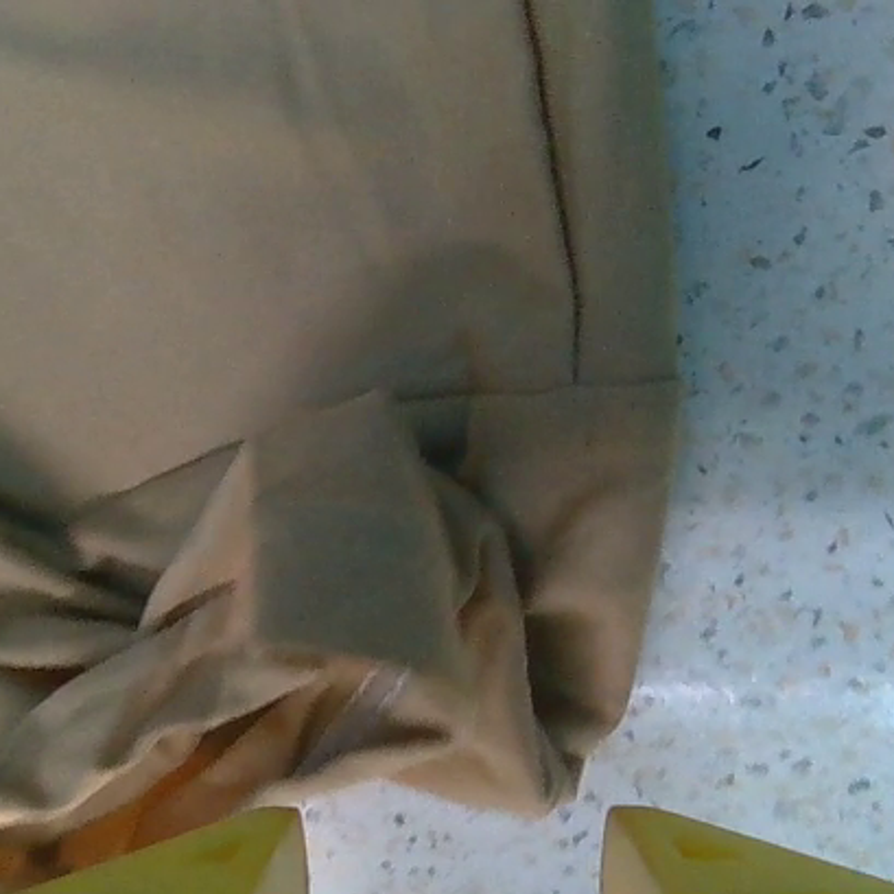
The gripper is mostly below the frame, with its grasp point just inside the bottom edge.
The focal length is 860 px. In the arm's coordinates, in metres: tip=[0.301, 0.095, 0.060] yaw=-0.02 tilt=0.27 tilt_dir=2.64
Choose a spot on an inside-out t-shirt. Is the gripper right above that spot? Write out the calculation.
Inside-out t-shirt: pixel (175, 307)
Where the gripper would land: (498, 722)
Gap right in the image ≈ -0.056 m
Gap up in the image ≈ 0.054 m
Image right, in the arm's axes = (cos(yaw), sin(yaw)) = (cos(-0.02), sin(-0.02)) = (1.000, -0.020)
Image up, in the arm's axes = (-sin(yaw), cos(yaw)) = (0.020, 1.000)
Move = gap right × image right + gap up × image up = -0.056 × (1.000, -0.020) + 0.054 × (0.020, 1.000) = (-0.055, 0.055) m
Goal = tip + move = (0.301, 0.095) + (-0.055, 0.055) = (0.246, 0.150) m
Distance to move = √((-0.055)² + 0.055²) = 0.078 m
Lined up (within 0.02 m)? 0.078 ≥ 0.02, so no
